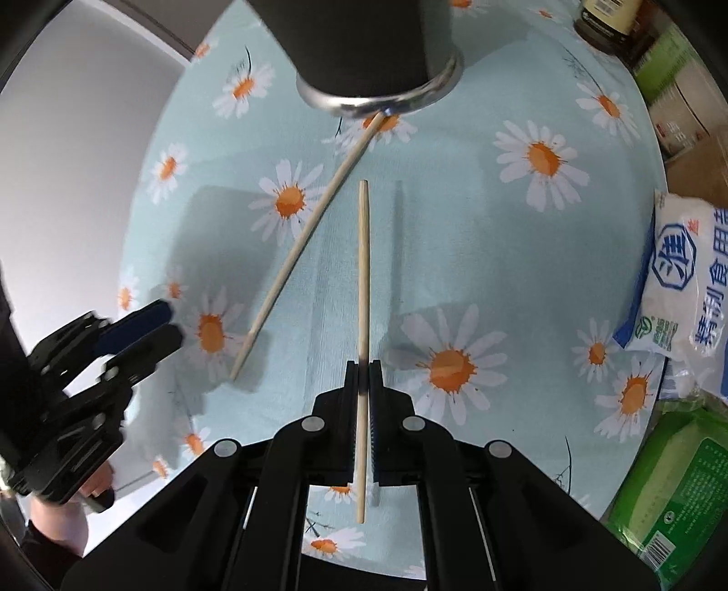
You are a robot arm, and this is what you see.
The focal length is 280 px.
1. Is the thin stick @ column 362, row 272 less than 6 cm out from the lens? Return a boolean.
False
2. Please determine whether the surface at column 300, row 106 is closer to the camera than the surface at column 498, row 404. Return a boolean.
False
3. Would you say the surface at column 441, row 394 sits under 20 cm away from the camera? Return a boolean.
True
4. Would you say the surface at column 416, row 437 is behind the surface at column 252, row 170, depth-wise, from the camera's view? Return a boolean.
False
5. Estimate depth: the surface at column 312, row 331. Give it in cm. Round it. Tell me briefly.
Close to 16 cm.
